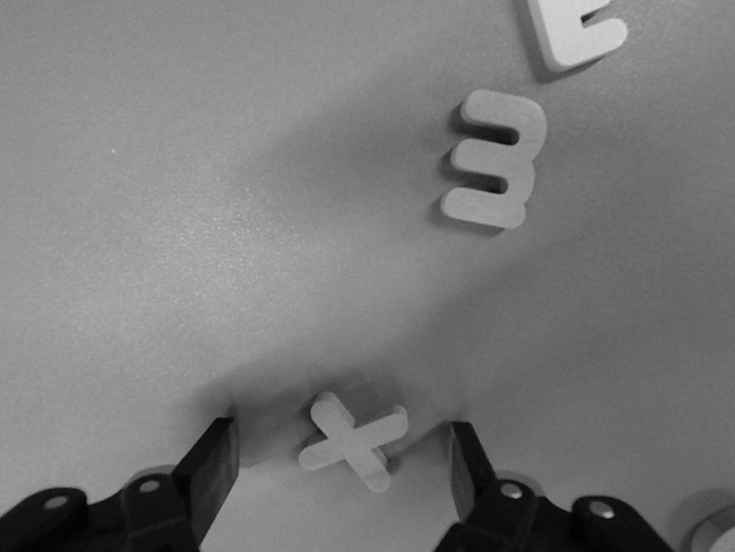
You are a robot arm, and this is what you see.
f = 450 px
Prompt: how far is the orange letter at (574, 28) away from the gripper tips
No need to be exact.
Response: approximately 15 cm

